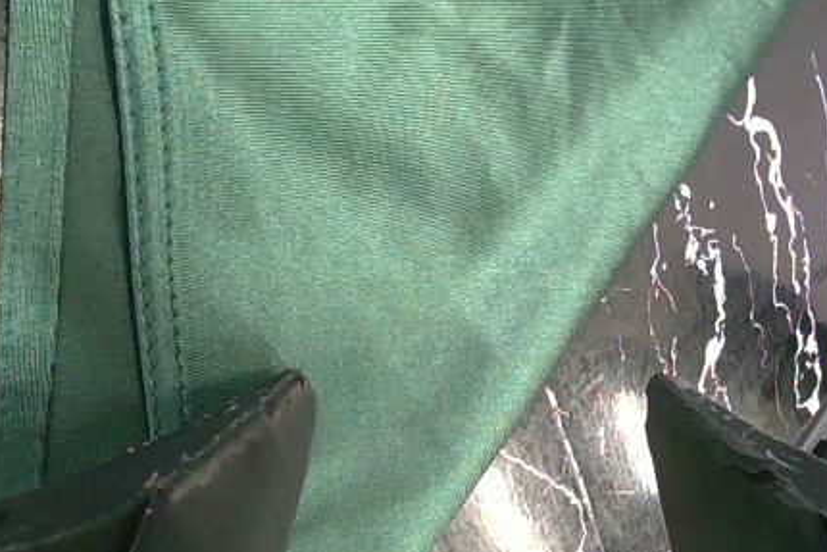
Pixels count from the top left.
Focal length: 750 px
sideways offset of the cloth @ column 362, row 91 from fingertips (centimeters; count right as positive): -2
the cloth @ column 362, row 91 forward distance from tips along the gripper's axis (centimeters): 5
